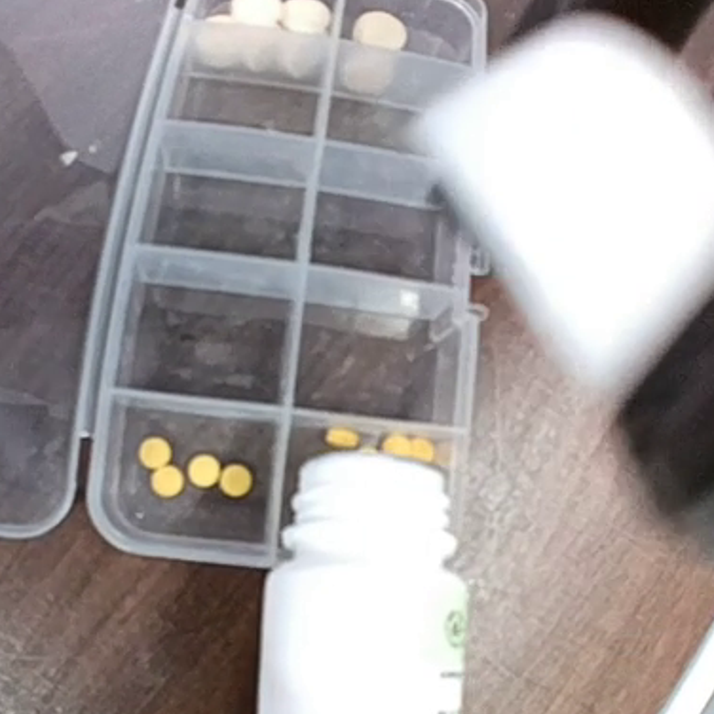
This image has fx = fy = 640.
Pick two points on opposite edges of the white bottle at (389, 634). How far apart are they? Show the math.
Real size ~ 2.7 cm
Endpoints: (263, 629), (464, 637)
Size in the image = sqrt((464 - 263)**2 + (637 - 629)**2) = 201 px
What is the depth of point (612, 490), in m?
0.135
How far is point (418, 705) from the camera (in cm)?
7.4
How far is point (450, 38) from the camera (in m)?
0.132
